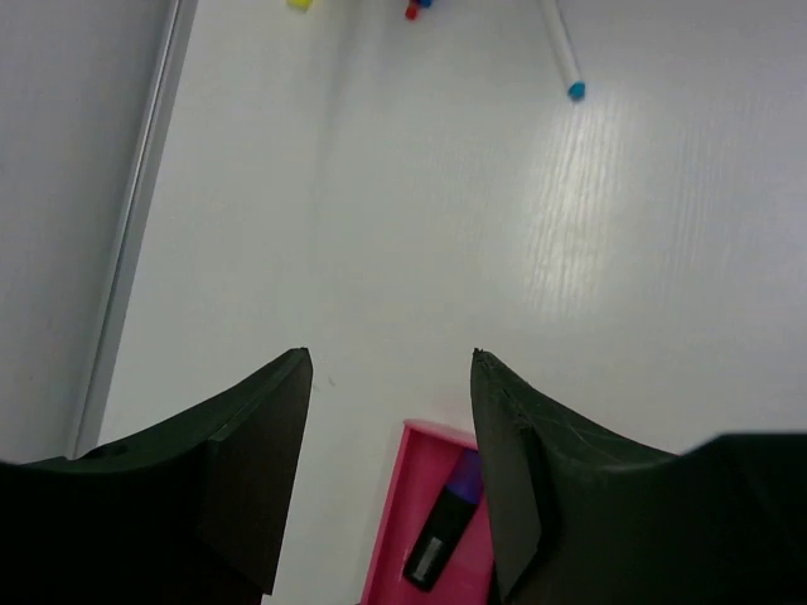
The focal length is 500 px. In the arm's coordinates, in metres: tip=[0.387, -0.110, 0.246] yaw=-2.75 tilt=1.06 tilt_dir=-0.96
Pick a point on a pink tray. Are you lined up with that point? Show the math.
Pink tray: at (430, 450)
Where the gripper would land if it went straight down: (511, 370)
Gap right in the picture ≈ -0.061 m
Gap up in the picture ≈ -0.059 m
Picture right, in the arm's axes = (cos(yaw), sin(yaw)) = (cos(-2.75), sin(-2.75)) = (-0.924, -0.382)
Picture up, in the arm's axes = (-sin(yaw), cos(yaw)) = (0.382, -0.924)
Move = gap right × picture right + gap up × picture up = -0.061 × (-0.924, -0.382) + (-0.059) × (0.382, -0.924) = (0.034, 0.078) m
Target = tip + move = (0.387, -0.110) + (0.034, 0.078) = (0.421, -0.032) m
Length of the move = √(0.034² + 0.078²) = 0.085 m
Lined up (within 0.02 m)? 0.085 ≥ 0.02, so no
